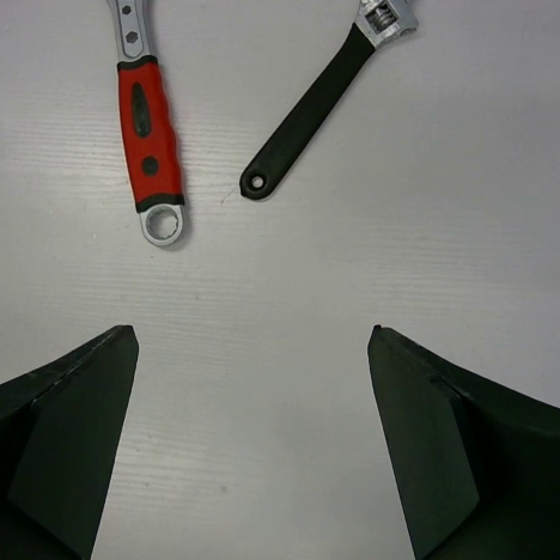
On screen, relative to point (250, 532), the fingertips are higher.
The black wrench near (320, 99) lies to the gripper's right.
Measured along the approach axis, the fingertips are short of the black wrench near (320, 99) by 21 centimetres.
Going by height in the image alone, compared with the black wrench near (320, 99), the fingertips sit lower.
